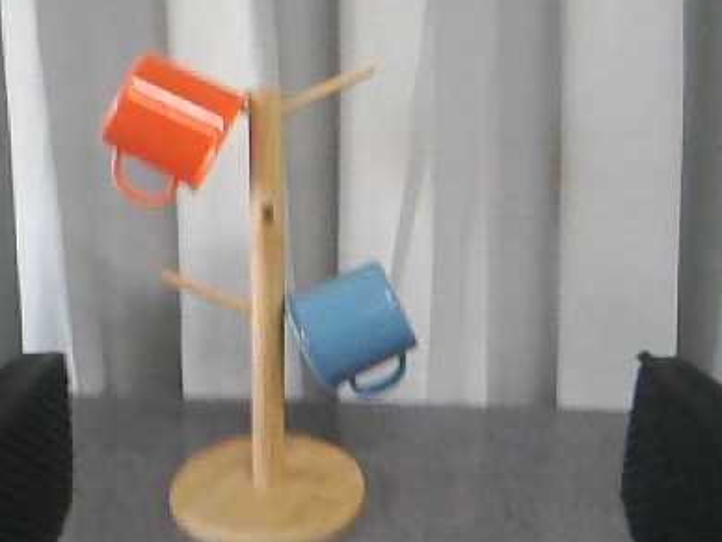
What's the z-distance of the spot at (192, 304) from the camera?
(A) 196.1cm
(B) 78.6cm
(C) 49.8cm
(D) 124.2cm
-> B
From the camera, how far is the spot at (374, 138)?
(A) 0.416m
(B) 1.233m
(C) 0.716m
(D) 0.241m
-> C
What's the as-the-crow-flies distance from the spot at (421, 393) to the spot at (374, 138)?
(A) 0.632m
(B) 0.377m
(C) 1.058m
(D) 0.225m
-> D
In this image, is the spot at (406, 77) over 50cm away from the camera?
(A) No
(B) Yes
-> B
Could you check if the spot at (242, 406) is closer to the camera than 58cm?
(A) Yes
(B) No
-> B
